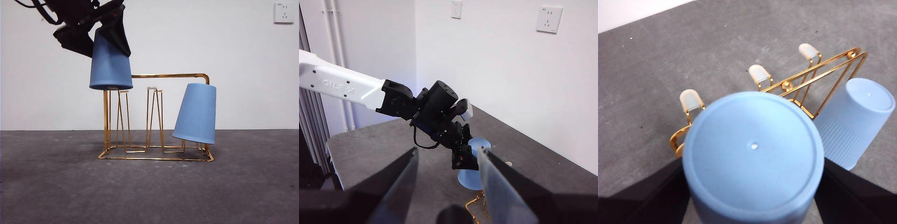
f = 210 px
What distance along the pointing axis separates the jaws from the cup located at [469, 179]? 12.5 inches
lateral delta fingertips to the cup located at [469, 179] right: 1.6 inches
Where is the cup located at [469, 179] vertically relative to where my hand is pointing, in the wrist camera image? down: 10.7 inches
